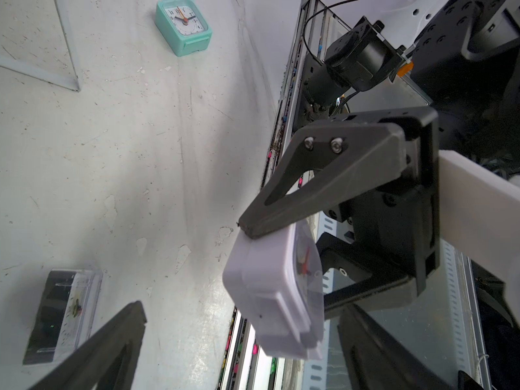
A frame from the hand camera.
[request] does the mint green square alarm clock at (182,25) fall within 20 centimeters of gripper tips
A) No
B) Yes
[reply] A
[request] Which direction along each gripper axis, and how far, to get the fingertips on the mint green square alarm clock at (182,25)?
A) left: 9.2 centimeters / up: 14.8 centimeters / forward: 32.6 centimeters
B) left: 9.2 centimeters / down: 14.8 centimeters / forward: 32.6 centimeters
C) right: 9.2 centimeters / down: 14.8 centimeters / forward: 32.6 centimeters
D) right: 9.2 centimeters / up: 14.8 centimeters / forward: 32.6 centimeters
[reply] A
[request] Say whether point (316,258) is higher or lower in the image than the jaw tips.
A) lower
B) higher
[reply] B
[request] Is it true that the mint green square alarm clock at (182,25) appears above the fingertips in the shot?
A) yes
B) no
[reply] A
